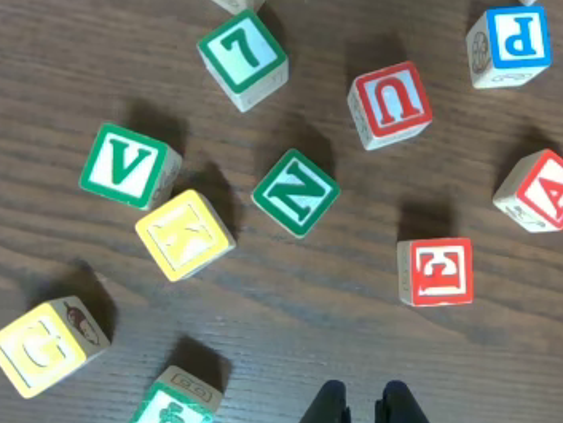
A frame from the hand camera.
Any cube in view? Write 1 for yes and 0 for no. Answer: 1
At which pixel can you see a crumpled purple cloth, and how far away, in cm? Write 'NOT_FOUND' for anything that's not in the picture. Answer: NOT_FOUND
